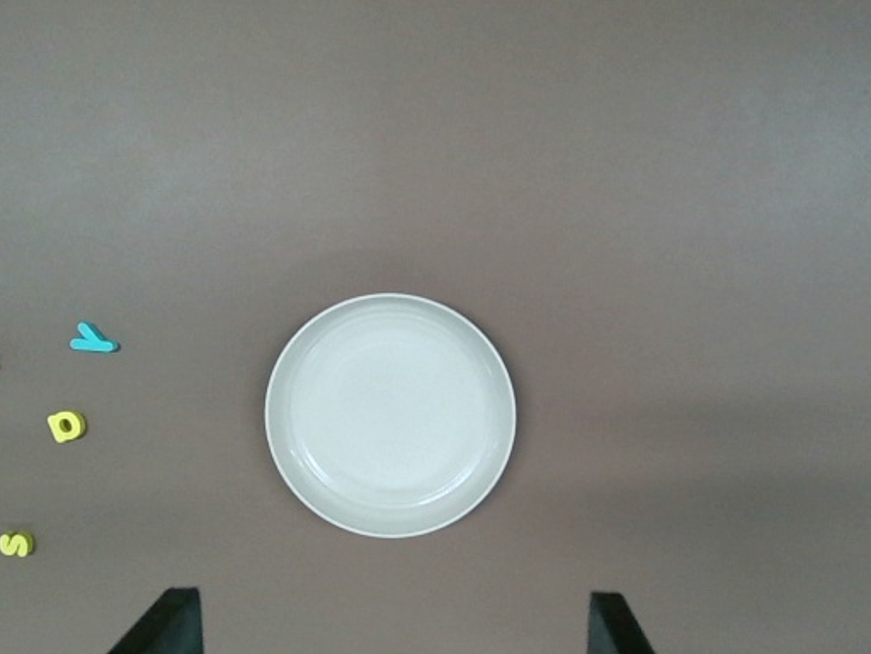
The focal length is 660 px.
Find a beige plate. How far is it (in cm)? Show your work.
Pixel: (392, 418)
Opposite edges: (264, 416), (516, 416)
Span in the image = 516 - 264 = 252 px
True span ≈ 20.0 cm
Distance = focal length · true span / span in the image = 660 · 20.0 / 252 = 52.4 cm
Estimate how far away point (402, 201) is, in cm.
51.9
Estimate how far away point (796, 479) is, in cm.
55.3
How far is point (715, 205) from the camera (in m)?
0.52
